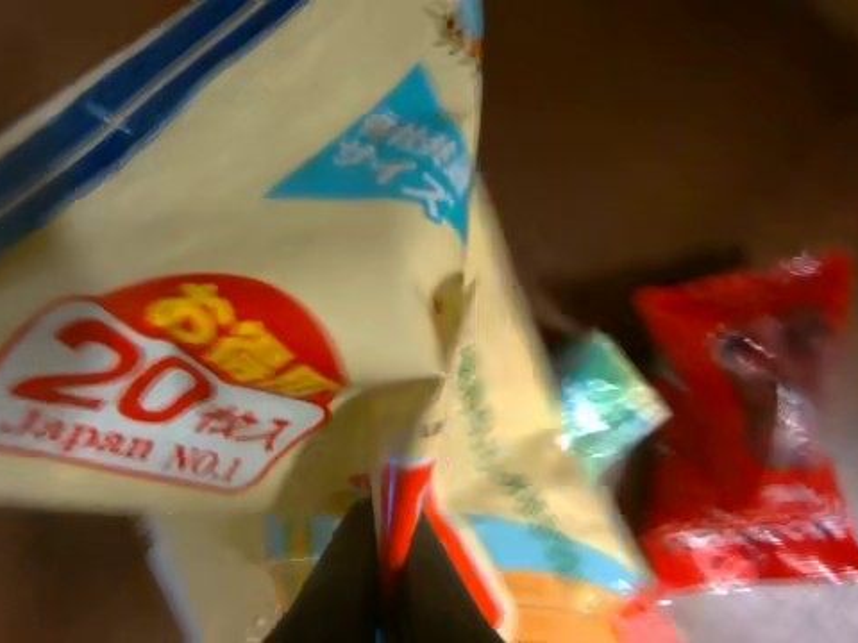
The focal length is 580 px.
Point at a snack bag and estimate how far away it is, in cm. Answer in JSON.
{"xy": [749, 518], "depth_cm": 27.1}
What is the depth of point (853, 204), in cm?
33.2
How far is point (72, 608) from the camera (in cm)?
27.5
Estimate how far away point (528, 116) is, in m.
0.331
